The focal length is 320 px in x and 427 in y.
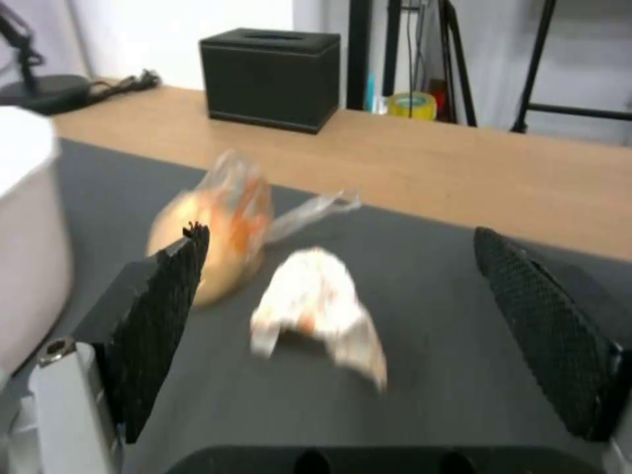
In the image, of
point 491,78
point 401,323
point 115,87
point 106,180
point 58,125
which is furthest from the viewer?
point 491,78

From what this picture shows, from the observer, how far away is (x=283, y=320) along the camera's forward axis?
0.20 meters

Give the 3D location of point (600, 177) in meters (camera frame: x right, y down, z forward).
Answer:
(0.353, -0.057, 0.395)

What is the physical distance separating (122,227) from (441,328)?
29.7 centimetres

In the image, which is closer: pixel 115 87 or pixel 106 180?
pixel 106 180

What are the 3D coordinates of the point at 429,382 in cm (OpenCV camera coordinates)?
(7.1, 6.8, 20.1)

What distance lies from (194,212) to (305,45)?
11.83 inches

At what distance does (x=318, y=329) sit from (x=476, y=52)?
2.73 meters

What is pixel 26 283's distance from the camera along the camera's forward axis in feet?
0.66

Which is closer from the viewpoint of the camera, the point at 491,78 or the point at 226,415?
the point at 226,415

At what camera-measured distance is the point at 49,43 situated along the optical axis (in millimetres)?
724

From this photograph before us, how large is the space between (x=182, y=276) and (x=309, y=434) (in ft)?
0.37

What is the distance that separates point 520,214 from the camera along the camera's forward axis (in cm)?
33.2

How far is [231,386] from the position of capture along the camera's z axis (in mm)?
196

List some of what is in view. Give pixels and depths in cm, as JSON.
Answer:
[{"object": "tissue", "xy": [316, 310], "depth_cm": 19.8}, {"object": "black box", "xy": [272, 79], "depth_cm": 48.1}]

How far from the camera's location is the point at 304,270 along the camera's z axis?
215mm

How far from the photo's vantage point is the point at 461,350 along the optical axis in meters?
0.22

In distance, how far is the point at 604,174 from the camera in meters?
0.40
